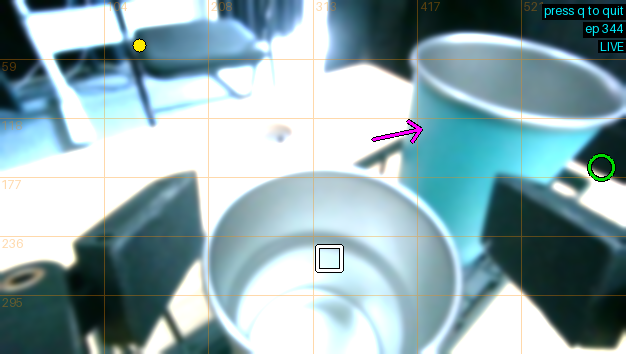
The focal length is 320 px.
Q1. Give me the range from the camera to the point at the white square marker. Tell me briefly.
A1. Somewhere near 13.8 centimetres.

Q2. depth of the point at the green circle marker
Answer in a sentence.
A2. I'd say 84.5 centimetres.

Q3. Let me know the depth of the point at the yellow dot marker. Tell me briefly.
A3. Estimated at 96.3 centimetres.

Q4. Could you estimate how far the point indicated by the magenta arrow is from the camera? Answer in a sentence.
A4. The camera is 14.9 centimetres from the point indicated by the magenta arrow.

